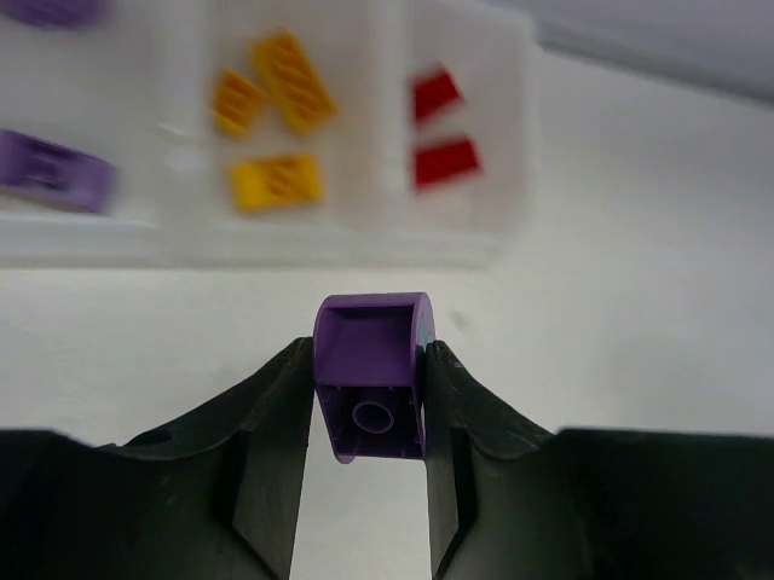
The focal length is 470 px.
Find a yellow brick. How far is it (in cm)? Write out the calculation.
Location: (281, 61)
Edges: (271, 93), (314, 69)
Apparent span = √((314 − 271)² + (93 − 69)²) = 49 px
True span ≈ 3.4 cm
Distance = focal length × true span ÷ apparent span = 470 × 3.4 ÷ 49 = 32.6 cm
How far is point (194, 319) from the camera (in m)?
0.31
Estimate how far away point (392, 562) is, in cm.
37.0
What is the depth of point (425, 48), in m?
0.37
